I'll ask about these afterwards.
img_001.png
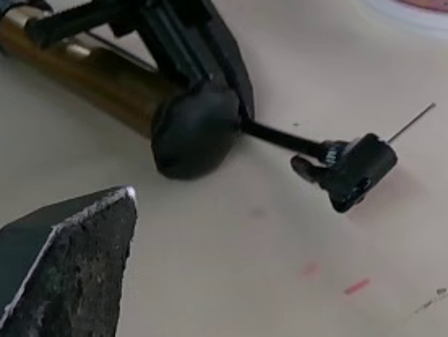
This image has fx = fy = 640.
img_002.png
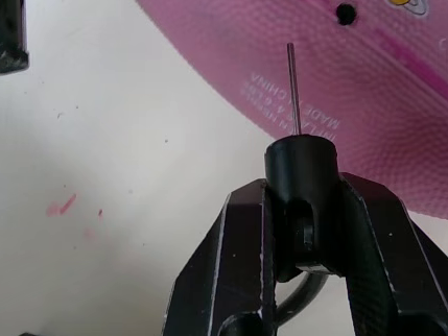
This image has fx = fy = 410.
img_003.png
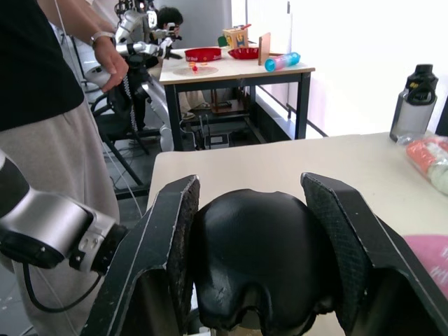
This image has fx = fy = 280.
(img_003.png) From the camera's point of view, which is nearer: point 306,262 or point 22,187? point 306,262
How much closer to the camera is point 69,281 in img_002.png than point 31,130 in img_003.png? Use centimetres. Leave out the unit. 33
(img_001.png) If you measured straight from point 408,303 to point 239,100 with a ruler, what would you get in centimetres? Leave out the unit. 11
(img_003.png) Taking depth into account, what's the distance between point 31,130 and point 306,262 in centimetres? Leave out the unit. 65
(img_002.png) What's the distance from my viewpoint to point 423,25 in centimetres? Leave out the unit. 10
